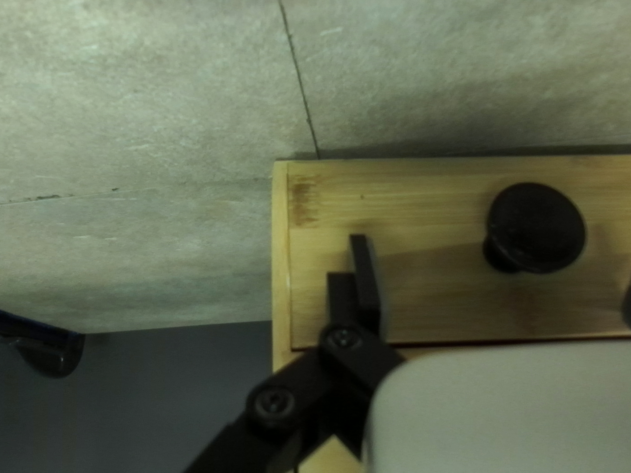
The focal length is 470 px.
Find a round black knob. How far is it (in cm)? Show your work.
Pixel: (533, 243)
Endpoints: (487, 226), (585, 229)
Size in pixels = √((585 - 487)² + (229 - 226)²) = 98 px
Real size ≈ 3.4 cm
Depth = focal length · real size / size in pixels = 470 · 3.4 / 98 = 16.3 cm
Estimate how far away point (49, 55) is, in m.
0.14
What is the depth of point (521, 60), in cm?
14.6
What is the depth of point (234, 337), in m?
0.51
